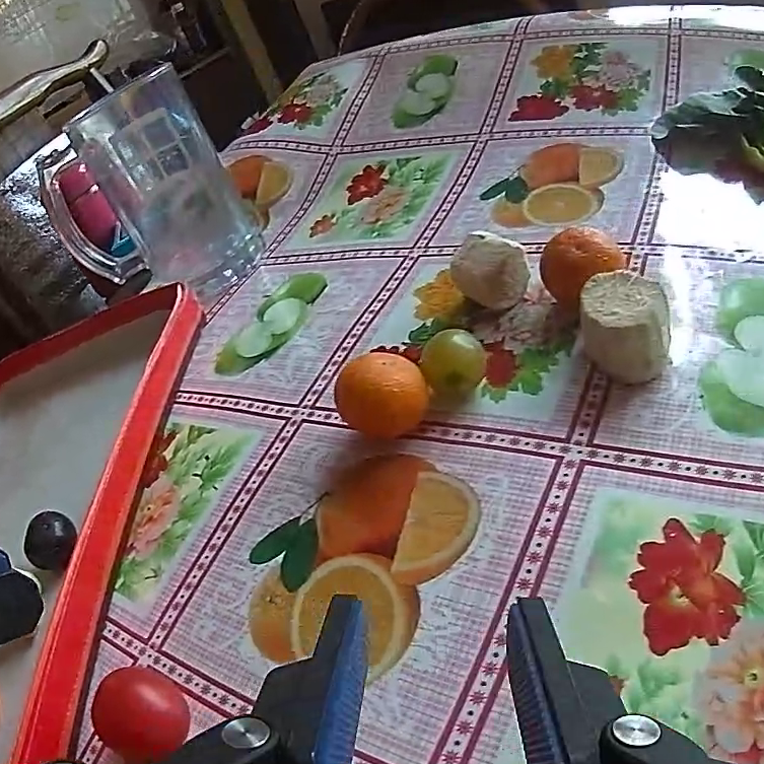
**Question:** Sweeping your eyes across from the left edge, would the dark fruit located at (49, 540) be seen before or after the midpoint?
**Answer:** Before.

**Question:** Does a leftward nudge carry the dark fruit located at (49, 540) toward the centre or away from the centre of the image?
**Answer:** Away from the centre.

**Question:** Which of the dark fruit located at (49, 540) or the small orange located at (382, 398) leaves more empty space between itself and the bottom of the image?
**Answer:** The small orange.

